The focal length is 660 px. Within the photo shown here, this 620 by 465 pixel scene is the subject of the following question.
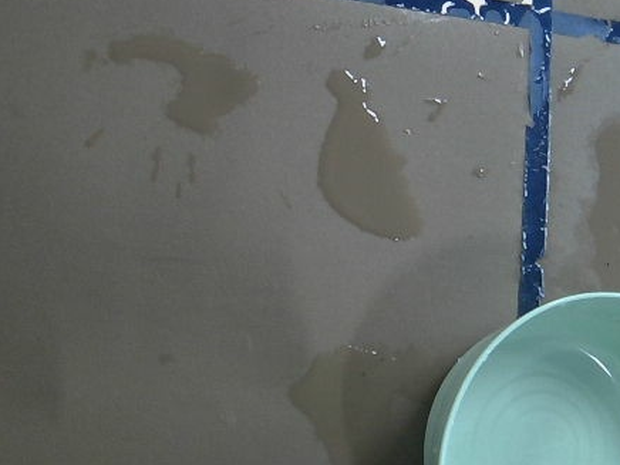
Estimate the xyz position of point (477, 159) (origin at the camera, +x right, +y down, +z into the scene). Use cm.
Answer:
(6.7, -2.9, 26.1)

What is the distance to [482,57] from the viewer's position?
0.873 feet

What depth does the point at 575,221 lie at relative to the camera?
266 millimetres

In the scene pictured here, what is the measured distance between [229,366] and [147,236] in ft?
0.179

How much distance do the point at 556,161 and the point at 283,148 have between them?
11.2 centimetres

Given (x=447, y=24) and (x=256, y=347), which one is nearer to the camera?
(x=256, y=347)

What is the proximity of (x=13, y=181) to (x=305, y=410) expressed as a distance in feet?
0.424

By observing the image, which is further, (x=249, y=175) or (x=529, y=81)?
(x=529, y=81)

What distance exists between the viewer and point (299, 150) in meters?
0.249

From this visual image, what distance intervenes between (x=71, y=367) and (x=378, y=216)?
0.122 meters

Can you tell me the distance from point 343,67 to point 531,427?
156mm

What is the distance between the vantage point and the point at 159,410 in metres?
0.232

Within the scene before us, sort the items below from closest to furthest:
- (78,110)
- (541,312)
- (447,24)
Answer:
(541,312), (78,110), (447,24)

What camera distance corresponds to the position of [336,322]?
245mm

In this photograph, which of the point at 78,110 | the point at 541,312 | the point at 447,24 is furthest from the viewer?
the point at 447,24

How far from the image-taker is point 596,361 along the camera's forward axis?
0.253 m

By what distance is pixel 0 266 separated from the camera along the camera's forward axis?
0.747 feet

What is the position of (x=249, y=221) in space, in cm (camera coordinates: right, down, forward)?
(-2.2, -0.4, 24.4)

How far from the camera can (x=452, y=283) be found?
0.834 feet

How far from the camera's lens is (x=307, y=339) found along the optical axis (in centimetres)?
24.3

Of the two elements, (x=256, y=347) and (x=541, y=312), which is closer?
(x=541, y=312)

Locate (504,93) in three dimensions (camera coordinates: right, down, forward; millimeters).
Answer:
(79, -57, 266)
